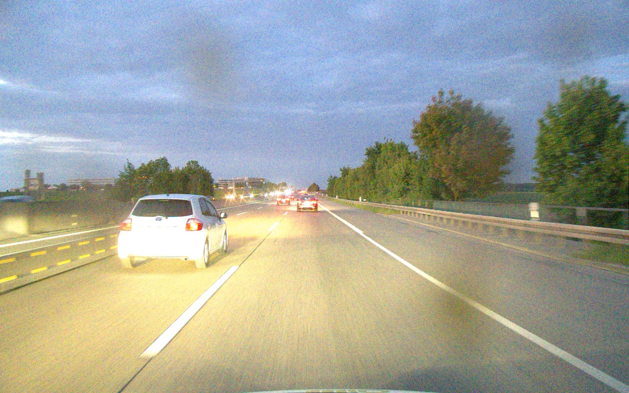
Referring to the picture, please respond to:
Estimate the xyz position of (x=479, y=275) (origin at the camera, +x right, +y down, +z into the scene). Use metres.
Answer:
(3.06, 1.51, 10.16)

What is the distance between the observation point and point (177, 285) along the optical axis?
29.3ft

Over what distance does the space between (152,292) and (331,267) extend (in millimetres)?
4210

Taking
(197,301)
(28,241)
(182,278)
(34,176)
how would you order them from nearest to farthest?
(197,301) → (182,278) → (28,241) → (34,176)

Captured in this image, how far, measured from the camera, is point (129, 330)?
19.4 ft

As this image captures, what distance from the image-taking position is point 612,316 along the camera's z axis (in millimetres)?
6691

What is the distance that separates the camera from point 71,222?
21949mm

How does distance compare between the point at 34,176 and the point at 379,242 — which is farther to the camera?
the point at 34,176

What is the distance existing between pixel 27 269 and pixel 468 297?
7.16 m

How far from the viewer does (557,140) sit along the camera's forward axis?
107 feet

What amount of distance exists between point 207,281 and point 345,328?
3.90 metres

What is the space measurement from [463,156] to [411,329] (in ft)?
108

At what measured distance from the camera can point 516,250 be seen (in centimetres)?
1484

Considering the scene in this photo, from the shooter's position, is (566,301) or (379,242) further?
(379,242)

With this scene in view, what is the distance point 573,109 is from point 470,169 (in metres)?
8.36

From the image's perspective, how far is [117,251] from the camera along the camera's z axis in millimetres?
8981

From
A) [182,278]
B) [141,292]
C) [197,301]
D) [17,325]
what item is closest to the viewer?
[17,325]

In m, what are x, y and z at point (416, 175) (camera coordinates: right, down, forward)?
(8.58, -1.49, 47.00)

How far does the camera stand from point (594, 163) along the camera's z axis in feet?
106

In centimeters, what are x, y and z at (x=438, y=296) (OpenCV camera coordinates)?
(179, 148, 800)

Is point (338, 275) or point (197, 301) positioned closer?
point (197, 301)

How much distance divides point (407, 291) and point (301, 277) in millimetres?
2259

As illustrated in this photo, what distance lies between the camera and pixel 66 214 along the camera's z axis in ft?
70.8
